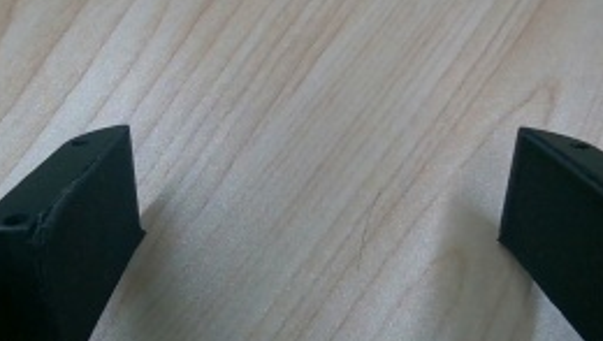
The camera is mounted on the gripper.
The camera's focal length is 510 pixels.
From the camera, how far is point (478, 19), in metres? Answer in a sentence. The z-distance from the camera to point (478, 19) is 0.131 metres.
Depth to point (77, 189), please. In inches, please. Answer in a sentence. Measured from the camera, point (77, 189) is 2.7 inches away.
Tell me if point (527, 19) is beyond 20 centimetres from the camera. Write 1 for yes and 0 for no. 0
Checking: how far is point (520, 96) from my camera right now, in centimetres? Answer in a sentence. Along the camera's viewing axis, point (520, 96) is 12.1 centimetres out.
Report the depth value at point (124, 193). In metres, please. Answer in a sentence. Point (124, 193) lies at roughly 0.086 metres from the camera.
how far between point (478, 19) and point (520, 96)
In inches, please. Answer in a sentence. The segment joining point (478, 19) and point (520, 96) has a length of 1.0 inches.
